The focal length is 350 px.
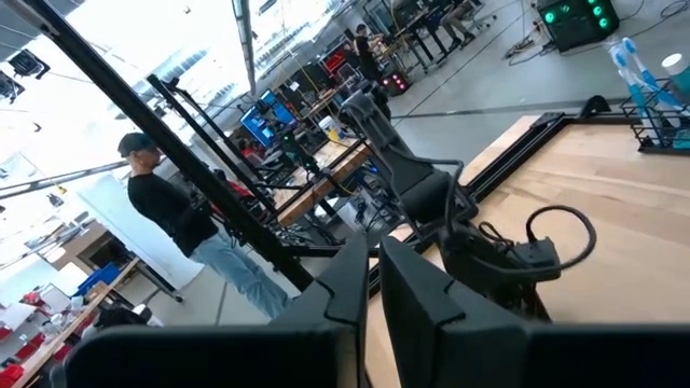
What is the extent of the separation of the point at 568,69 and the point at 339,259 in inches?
146.98

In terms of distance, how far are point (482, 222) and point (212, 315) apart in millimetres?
4171

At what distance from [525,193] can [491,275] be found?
440 mm

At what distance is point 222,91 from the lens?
489.9 centimetres

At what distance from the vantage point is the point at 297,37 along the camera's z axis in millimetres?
5200

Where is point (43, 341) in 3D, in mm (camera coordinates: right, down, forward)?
(-3041, 1531, 3521)

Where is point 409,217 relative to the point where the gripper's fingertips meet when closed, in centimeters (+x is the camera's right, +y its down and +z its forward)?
(7.6, 1.6, 34.9)

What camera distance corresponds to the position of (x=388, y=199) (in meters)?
2.779

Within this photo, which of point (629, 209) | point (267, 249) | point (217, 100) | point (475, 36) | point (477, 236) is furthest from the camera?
point (475, 36)

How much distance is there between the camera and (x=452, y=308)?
6.3 cm

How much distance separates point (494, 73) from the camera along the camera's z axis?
166.01 inches

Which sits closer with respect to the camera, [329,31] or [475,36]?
[329,31]

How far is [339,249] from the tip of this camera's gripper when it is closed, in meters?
0.684

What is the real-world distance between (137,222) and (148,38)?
3.011 meters

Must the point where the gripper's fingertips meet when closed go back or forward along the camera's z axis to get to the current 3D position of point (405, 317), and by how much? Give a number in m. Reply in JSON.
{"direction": "back", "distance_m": 0.028}

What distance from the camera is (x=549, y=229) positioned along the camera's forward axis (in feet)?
2.058

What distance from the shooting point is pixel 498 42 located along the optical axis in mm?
5116

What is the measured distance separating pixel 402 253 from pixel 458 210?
380mm

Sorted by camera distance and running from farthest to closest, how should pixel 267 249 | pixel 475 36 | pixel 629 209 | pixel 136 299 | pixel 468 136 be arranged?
pixel 475 36 → pixel 136 299 → pixel 468 136 → pixel 267 249 → pixel 629 209

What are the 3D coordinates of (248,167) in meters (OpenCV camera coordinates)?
(-0.784, -0.193, 2.902)

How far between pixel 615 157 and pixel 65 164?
221.52 inches

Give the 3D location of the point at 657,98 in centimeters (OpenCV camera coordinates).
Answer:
(51.8, -15.2, 57.0)

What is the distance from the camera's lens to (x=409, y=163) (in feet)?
1.558

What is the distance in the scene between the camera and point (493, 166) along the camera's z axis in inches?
34.90

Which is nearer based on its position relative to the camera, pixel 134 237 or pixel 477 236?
pixel 477 236

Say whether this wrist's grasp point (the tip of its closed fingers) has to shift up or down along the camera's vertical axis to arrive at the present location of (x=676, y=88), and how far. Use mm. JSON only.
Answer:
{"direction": "up", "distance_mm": 177}

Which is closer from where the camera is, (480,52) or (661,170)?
(661,170)
